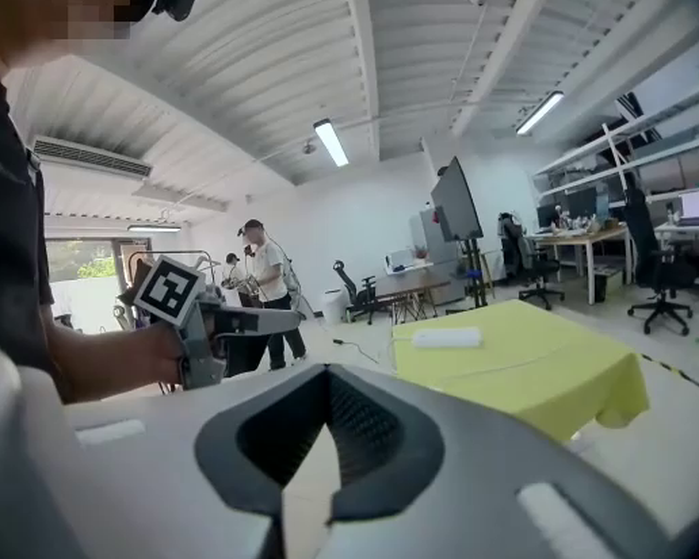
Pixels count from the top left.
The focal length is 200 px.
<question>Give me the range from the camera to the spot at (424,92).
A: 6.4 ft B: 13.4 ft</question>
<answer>A</answer>
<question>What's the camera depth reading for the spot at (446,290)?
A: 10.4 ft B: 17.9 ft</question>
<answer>A</answer>
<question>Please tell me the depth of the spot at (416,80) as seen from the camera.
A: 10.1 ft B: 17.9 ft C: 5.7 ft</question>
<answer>C</answer>
